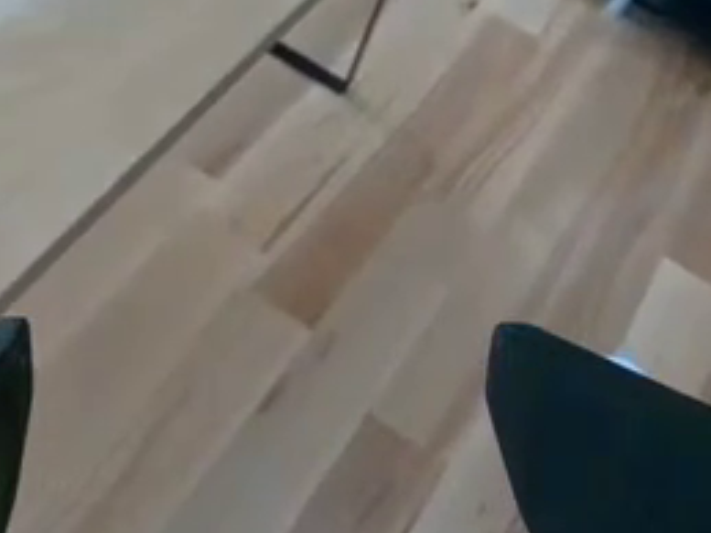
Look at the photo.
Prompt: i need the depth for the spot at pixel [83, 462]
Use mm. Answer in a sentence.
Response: Seen from the camera, the spot at pixel [83, 462] lies at a depth of 388 millimetres.

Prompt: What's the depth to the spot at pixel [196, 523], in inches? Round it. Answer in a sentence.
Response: The camera is separated from the spot at pixel [196, 523] by 15 inches.

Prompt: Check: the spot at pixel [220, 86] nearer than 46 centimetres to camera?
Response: yes

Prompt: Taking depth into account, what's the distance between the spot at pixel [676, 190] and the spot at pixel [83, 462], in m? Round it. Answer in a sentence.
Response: The actual distance between the spot at pixel [676, 190] and the spot at pixel [83, 462] is close to 0.39 metres.

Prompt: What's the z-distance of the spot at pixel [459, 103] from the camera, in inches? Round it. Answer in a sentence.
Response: The estimated depth of the spot at pixel [459, 103] from the camera is 22 inches.

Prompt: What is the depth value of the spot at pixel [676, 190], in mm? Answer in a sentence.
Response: In this image, the depth of the spot at pixel [676, 190] is roughly 575 millimetres.

